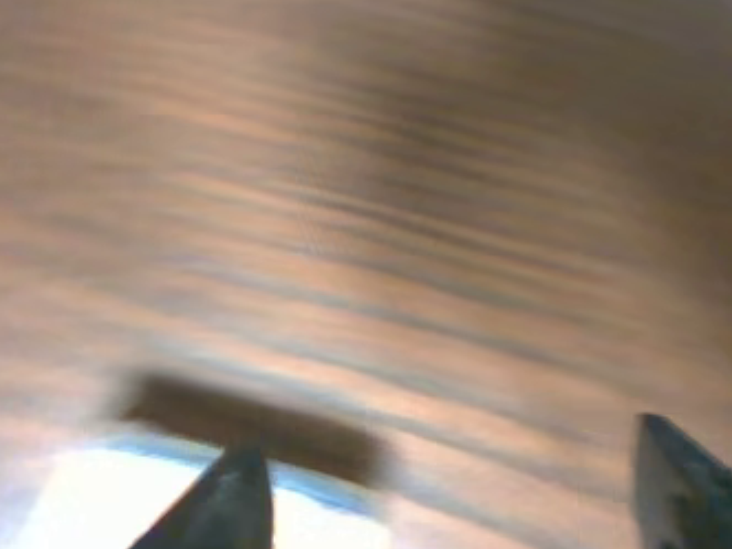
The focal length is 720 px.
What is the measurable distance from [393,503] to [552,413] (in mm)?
51

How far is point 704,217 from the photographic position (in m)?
0.21

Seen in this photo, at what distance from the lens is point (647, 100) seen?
0.21 metres

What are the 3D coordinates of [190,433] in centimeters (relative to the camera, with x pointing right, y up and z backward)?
(-4.6, -4.2, -20.0)

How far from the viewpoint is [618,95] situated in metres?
0.21

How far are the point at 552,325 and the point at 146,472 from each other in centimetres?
11.8

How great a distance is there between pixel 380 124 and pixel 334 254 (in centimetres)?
4.0

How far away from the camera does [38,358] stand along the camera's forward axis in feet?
0.65

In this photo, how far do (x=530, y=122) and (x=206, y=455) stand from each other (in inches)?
5.16

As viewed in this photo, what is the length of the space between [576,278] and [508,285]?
21 mm

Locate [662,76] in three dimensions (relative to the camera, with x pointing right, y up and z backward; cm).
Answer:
(9.2, 6.1, -21.0)

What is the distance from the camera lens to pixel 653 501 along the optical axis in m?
0.08

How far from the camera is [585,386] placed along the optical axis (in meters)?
0.21

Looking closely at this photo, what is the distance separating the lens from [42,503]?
0.20 meters

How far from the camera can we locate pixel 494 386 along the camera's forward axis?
205 mm

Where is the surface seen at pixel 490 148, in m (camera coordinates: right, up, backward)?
(0.037, 0.037, -0.207)

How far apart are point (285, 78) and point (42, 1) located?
0.07 m

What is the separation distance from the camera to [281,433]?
0.661ft
